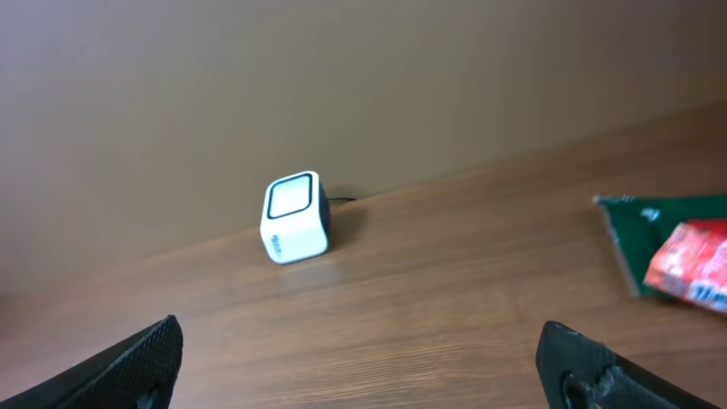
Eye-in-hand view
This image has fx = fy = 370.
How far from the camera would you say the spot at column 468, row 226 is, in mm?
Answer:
465 millimetres
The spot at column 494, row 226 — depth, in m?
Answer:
0.446 metres
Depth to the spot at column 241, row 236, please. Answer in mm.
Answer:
675 millimetres
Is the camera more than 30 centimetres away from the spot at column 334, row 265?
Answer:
yes
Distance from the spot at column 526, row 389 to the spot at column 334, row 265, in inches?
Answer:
10.9 inches
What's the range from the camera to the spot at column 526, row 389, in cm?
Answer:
26.0 centimetres
